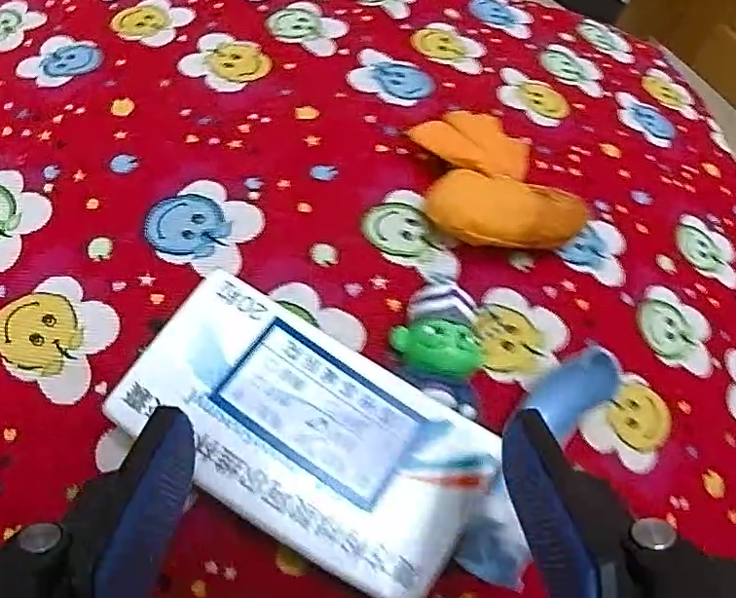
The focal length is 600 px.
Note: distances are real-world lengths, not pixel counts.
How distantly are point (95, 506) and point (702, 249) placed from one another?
261 millimetres

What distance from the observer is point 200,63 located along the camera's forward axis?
23.0 centimetres

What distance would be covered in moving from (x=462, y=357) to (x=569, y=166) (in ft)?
0.422

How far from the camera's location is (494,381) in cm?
18.4

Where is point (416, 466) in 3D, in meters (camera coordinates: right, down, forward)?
(0.011, 0.040, 0.138)

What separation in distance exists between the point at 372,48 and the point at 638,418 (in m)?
0.196

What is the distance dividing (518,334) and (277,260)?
0.271 feet

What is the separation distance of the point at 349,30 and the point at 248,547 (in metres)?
0.228

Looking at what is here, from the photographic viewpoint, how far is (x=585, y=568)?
74 mm

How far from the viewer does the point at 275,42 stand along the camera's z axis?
247mm

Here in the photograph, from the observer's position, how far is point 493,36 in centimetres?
29.5

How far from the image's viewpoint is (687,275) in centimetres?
23.3

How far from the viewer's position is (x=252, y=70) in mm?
234

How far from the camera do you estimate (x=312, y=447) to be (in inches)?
5.37

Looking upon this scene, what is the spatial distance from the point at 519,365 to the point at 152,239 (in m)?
0.124

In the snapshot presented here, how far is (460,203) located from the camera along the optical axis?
7.65 inches

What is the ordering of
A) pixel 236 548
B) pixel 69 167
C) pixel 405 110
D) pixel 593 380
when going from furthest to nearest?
1. pixel 405 110
2. pixel 69 167
3. pixel 593 380
4. pixel 236 548

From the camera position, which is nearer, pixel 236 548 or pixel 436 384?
pixel 236 548

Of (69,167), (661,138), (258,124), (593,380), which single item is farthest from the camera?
(661,138)

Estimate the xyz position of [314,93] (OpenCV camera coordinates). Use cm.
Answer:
(-2.2, -8.4, 23.5)

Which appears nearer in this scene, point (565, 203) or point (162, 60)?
point (565, 203)

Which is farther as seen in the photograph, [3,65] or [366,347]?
[3,65]

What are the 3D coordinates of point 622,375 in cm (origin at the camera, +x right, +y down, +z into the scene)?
(9.0, 2.8, 19.7)
